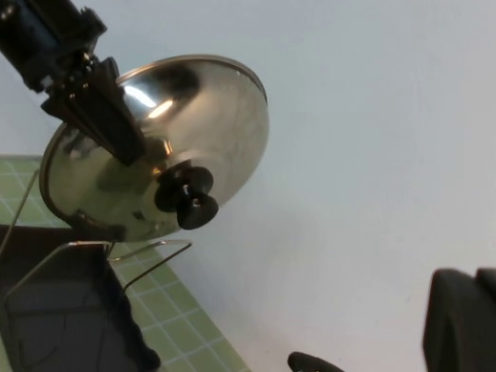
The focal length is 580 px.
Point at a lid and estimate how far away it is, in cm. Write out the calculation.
Position in the image: (199, 108)
Endpoints: (71, 225), (254, 75)
Apparent size = √((254 - 71)² + (225 - 75)²) = 237 px
Real size ≈ 18.6 cm
Distance = focal length · real size / apparent size = 580 · 18.6 / 237 = 45.5 cm
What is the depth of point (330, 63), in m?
0.634
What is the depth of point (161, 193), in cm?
45.3
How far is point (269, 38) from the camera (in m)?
0.681
